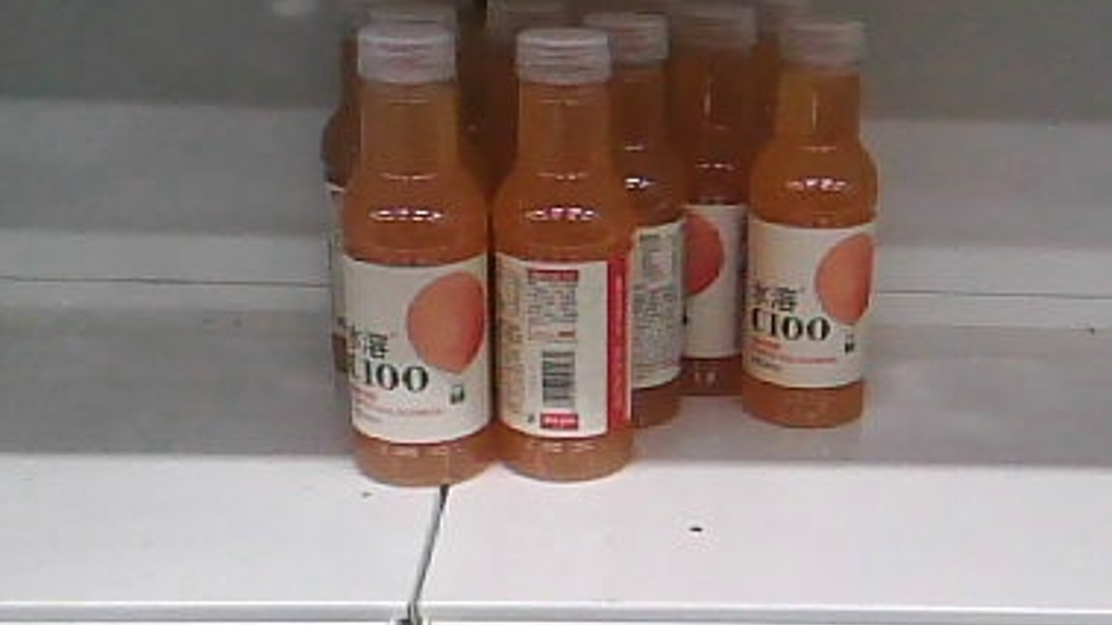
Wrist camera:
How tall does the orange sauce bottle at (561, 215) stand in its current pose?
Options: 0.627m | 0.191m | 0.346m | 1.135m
0.191m
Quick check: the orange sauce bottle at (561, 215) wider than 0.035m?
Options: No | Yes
Yes
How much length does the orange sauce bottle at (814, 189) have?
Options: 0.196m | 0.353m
0.196m
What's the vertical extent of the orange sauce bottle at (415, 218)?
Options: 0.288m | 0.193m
0.193m
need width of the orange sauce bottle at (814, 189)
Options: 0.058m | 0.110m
0.058m
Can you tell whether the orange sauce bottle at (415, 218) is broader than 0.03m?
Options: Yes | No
Yes
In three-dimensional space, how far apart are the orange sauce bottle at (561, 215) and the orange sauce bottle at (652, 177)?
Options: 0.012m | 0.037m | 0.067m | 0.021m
0.067m
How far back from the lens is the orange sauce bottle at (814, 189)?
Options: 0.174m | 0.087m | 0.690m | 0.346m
0.690m
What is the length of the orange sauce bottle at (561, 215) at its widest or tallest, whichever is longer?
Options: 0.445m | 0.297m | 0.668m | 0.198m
0.198m
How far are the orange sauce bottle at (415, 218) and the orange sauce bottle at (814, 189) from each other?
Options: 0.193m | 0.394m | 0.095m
0.193m
